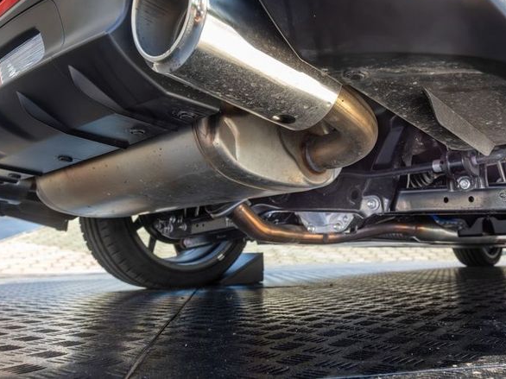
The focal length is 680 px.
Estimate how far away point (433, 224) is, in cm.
167.2
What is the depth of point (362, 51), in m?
0.732
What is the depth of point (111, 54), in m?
0.834
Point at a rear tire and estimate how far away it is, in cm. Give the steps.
Location: (148, 264)
Edge pixels: (85, 242), (225, 269)
Apparent span = √((225 − 85)² + (269 − 242)²) = 143 px
True span ≈ 37.2 cm
Depth = focal length × true span / apparent span = 680 × 37.2 / 143 = 176.9 cm
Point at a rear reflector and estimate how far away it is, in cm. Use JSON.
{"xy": [22, 59], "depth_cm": 95.4}
